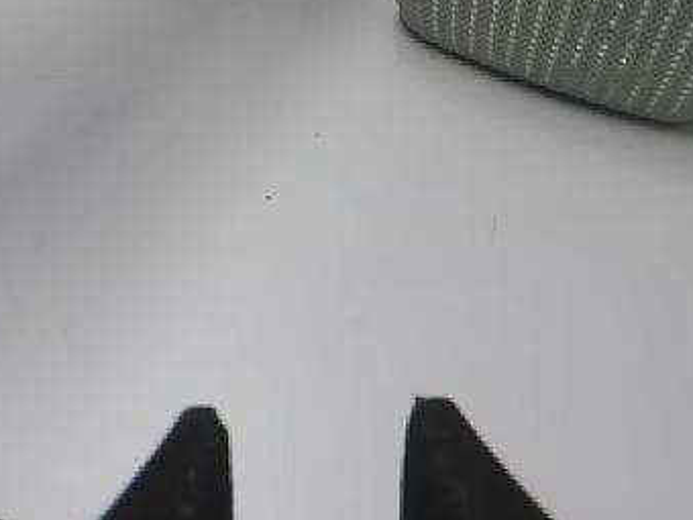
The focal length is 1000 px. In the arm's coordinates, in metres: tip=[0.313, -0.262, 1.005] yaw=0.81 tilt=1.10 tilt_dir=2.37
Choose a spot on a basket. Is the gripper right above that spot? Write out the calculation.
Basket: pixel (594, 7)
Going straight down, the gripper lands: below the picture
Error right in the picture ~ 0.128 m
Error up in the picture ~ 0.308 m
Picture right, in the arm's axes = (cos(yaw), sin(yaw)) = (cos(0.81), sin(0.81)) = (0.689, 0.724)
Picture up, in the arm's axes = (-sin(yaw), cos(yaw)) = (-0.724, 0.689)
Move = error right * picture right + error up * picture up = 0.128 * (0.689, 0.724) + 0.308 * (-0.724, 0.689) = (-0.135, 0.305) m
New position = tip + move = (0.313, -0.262) + (-0.135, 0.305) = (0.178, 0.043) m
Distance to move = sqrt((-0.135)**2 + 0.305**2) = 0.334 m
Lined up (within 0.02 m)? 0.334 >= 0.02, so no
